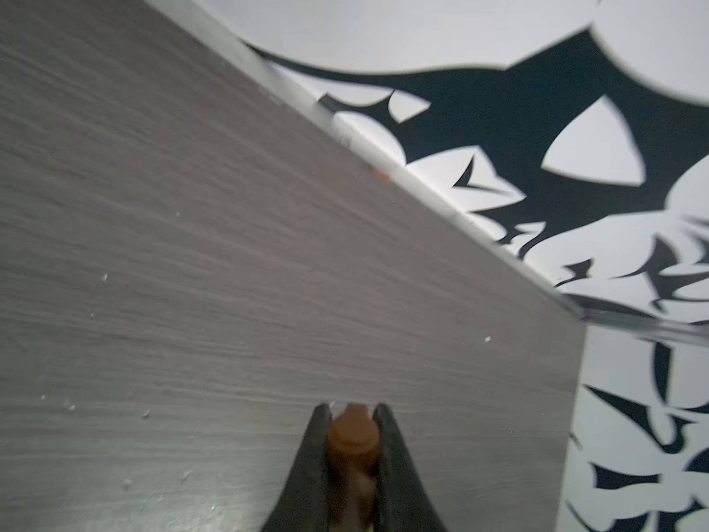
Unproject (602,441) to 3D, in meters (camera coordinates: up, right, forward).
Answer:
(-0.353, 0.531, 0.663)

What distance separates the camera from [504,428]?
48.7cm

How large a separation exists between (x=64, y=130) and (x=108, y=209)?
1.81 inches

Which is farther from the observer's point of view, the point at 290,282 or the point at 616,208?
the point at 616,208

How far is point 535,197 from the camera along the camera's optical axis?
35.8cm

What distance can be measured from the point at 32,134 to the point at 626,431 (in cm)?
96.8

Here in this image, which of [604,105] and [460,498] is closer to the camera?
[604,105]

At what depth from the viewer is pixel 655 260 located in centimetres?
42.1

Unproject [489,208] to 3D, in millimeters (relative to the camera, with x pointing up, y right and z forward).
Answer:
(73, 180, 400)

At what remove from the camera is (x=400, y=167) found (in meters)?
0.347

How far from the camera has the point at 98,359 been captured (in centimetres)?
18.1

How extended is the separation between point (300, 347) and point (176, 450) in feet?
0.359

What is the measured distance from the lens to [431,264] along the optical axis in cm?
36.8

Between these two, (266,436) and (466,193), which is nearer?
(266,436)

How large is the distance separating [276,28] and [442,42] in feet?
0.425

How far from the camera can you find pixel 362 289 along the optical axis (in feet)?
0.999

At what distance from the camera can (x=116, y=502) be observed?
0.626ft

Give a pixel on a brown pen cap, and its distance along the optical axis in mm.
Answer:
(353, 437), 63 mm
